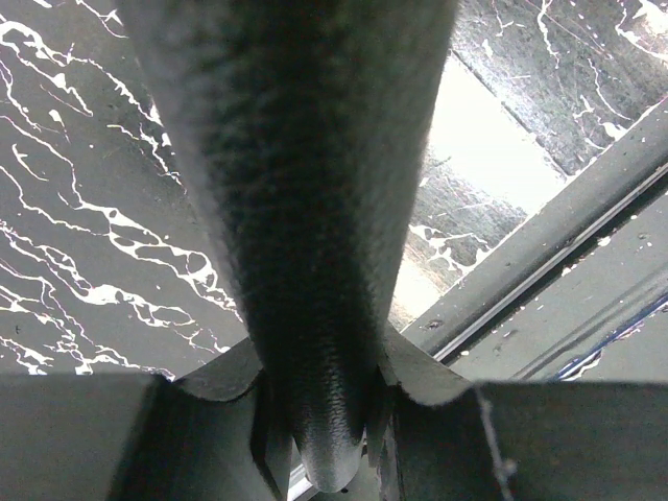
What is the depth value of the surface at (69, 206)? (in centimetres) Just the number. 26.6
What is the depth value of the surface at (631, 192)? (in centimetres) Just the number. 24.2
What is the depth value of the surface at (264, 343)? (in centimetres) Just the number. 7.3
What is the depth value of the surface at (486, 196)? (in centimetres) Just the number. 24.6
